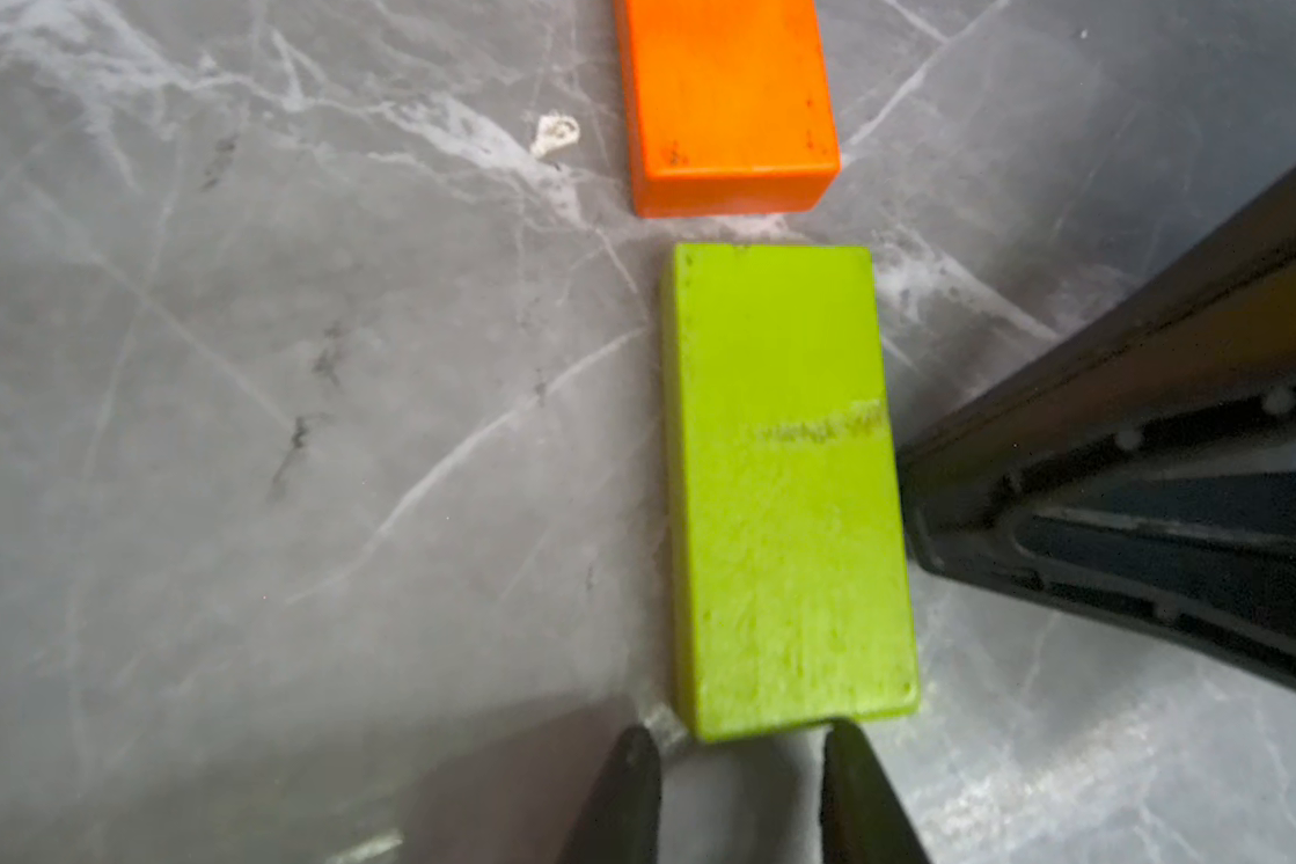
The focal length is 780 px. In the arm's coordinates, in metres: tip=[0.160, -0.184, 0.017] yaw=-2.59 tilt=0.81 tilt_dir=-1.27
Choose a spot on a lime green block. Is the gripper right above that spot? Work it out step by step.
Lime green block: at (797, 641)
Going straight down, the gripper lands at: (734, 754)
Error right in the image ≈ 0.005 m
Error up in the image ≈ 0.013 m
Image right, in the arm's axes = (cos(yaw), sin(yaw)) = (cos(-2.59), sin(-2.59)) = (-0.852, -0.524)
Image up, in the arm's axes = (-sin(yaw), cos(yaw)) = (0.524, -0.852)
Move = error right * image right + error up * image up = 0.005 * (-0.852, -0.524) + 0.013 * (0.524, -0.852) = (0.003, -0.014) m
Goal = tip + move = (0.160, -0.184) + (0.003, -0.014) = (0.163, -0.198) m
Length of the move = sqrt(0.003^2 + (-0.014)^2) = 0.014 m
Lined up (within 0.02 m)? 0.014 < 0.02, so yes
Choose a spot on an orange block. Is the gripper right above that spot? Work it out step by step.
Orange block: at (727, 95)
Going straight down, the gripper lands at: (734, 754)
Error right in the image ≈ -0.005 m
Error up in the image ≈ 0.082 m
Image right, in the arm's axes = (cos(yaw), sin(yaw)) = (cos(-2.59), sin(-2.59)) = (-0.852, -0.524)
Image up, in the arm's axes = (-sin(yaw), cos(yaw)) = (0.524, -0.852)
Move = error right * image right + error up * image up = -0.005 * (-0.852, -0.524) + 0.082 * (0.524, -0.852) = (0.047, -0.067) m
Goal = tip + move = (0.160, -0.184) + (0.047, -0.067) = (0.207, -0.251) m
Length of the move = sqrt(0.047^2 + (-0.067)^2) = 0.082 m
Lined up (within 0.02 m)? 0.082 >= 0.02, so no
